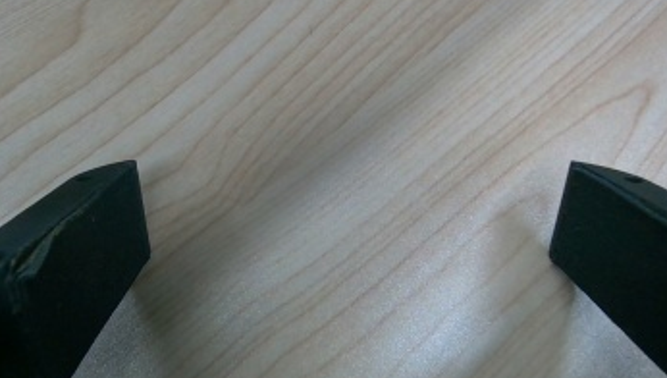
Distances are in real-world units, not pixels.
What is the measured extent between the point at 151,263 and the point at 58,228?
0.199 feet

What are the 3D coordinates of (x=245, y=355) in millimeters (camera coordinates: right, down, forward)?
(-24, 46, 116)

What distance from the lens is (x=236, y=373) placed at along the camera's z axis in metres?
0.114

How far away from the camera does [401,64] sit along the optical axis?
152 millimetres

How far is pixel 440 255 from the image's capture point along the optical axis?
128 millimetres

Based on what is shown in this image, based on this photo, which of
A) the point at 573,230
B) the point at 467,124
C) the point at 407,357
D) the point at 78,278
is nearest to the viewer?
the point at 78,278

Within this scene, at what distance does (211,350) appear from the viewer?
0.380 feet

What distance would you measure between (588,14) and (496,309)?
122 millimetres

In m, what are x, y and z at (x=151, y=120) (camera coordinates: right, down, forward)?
(-0.062, -0.023, 0.139)

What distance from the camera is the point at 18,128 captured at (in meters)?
0.137

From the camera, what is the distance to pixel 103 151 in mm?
135

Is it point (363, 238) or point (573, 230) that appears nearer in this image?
point (573, 230)

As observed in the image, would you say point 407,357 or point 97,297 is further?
point 407,357

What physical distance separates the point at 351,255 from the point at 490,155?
0.058 metres

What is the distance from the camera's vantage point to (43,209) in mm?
71

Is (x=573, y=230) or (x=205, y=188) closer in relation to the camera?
(x=573, y=230)

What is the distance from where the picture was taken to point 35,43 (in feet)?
0.488

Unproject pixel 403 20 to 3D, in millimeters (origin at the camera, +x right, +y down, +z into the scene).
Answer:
(27, -65, 159)

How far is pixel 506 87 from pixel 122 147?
134 mm

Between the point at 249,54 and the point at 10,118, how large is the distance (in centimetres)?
8.5

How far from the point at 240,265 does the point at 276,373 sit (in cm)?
3.2

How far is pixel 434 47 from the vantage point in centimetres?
15.5

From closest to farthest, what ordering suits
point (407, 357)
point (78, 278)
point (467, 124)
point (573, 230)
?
point (78, 278) → point (573, 230) → point (407, 357) → point (467, 124)
